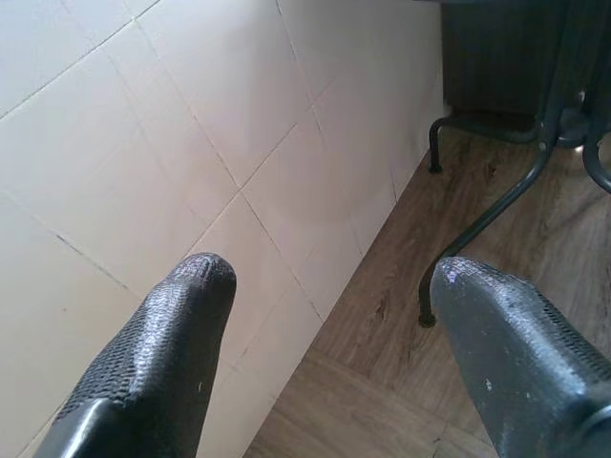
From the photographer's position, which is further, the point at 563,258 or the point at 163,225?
the point at 563,258

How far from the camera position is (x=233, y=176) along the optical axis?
1.726ft

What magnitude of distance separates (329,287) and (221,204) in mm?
397

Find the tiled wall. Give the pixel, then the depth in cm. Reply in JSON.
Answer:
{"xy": [239, 124], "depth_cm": 50.9}

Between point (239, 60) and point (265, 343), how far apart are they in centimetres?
48.1

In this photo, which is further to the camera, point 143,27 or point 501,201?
point 501,201

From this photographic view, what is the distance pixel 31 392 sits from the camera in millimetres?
394

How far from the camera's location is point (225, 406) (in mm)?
667

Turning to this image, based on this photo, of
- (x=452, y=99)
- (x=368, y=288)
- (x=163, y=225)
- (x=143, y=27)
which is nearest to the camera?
(x=143, y=27)

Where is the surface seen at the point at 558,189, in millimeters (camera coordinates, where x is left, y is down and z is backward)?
(-573, -89, -875)

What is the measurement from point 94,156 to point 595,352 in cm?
41.5

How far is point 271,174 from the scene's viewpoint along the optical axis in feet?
1.919

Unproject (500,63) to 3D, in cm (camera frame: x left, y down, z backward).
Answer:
(-47.2, -40.3, -93.8)

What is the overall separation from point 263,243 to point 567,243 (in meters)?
0.639

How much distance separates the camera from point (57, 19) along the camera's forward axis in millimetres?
322

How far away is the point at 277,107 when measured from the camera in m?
0.554

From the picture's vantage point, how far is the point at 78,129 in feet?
1.177

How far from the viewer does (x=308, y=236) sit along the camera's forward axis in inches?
28.46
